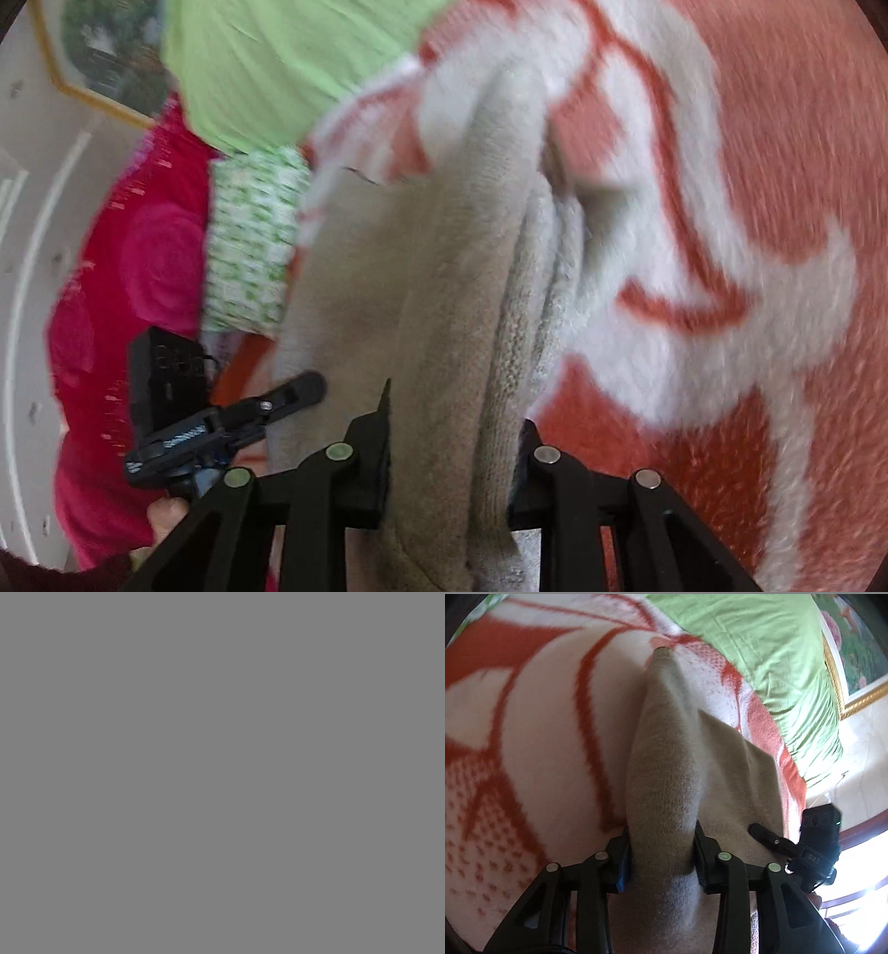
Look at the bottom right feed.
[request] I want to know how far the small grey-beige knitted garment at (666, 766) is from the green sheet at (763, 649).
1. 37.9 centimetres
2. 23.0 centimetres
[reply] 1
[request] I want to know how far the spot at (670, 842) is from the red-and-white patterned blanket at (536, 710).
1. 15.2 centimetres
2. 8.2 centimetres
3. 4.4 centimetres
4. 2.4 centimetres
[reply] 1
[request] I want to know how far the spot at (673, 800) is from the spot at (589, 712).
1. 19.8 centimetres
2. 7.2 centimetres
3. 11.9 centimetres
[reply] 3
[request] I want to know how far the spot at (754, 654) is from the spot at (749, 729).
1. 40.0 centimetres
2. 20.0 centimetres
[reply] 2
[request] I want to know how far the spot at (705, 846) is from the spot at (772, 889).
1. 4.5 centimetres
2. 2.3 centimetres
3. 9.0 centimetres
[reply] 1
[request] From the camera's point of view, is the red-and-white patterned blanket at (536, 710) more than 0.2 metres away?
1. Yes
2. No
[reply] 2
